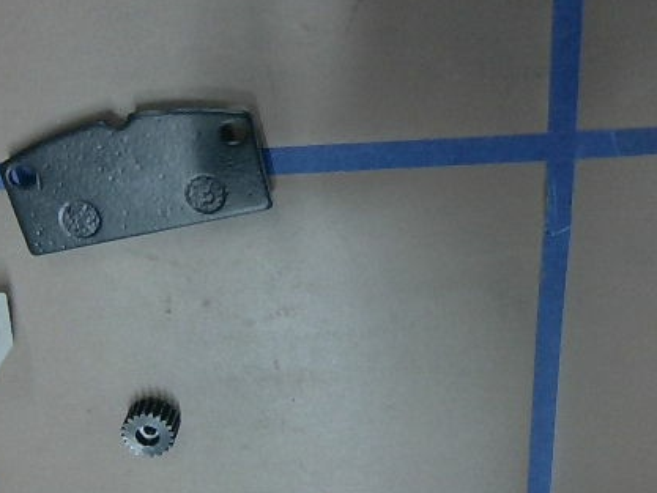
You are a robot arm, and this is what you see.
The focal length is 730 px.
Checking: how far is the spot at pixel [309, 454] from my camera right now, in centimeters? 30.4 cm.
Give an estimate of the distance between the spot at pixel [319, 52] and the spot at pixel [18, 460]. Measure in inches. 8.2 in.
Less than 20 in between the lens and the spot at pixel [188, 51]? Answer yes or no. Yes.
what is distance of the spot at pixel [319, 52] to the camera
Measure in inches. 9.8 in.
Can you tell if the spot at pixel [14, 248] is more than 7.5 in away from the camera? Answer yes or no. Yes.
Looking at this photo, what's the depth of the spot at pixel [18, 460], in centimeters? 30.4 cm.
